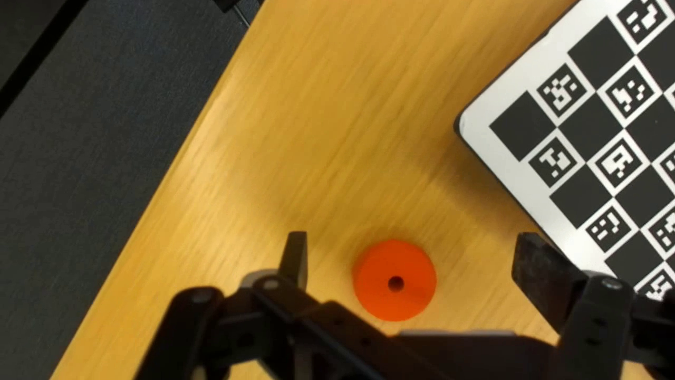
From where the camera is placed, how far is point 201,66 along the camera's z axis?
1.112 metres

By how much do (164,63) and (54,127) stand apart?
375 millimetres

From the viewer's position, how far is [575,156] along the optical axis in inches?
6.20

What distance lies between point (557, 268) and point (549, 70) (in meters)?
0.076

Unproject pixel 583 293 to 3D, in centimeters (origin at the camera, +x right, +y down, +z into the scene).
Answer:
(6.8, 2.8, 10.8)

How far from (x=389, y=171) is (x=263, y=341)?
93 mm

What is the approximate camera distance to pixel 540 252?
138mm

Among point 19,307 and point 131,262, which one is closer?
point 131,262

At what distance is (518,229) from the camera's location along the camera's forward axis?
181mm

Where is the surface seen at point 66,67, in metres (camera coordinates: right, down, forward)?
(-0.773, -0.354, 1.097)

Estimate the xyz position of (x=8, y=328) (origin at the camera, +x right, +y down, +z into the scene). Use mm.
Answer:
(-1044, 427, 1221)

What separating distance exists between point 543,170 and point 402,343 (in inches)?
4.15

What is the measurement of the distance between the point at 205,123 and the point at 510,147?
0.130 meters

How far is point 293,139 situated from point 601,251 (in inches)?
5.60

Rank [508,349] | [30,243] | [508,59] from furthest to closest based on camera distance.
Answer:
[30,243] → [508,59] → [508,349]

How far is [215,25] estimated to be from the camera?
1090 millimetres

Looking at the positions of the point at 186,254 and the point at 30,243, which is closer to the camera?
the point at 186,254

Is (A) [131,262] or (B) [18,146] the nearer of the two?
(A) [131,262]

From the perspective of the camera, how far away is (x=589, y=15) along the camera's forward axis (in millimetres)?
147

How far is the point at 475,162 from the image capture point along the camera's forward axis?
0.176 meters

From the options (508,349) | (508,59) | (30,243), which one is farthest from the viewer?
(30,243)

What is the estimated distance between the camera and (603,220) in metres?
0.164

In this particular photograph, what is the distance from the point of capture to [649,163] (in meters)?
0.160
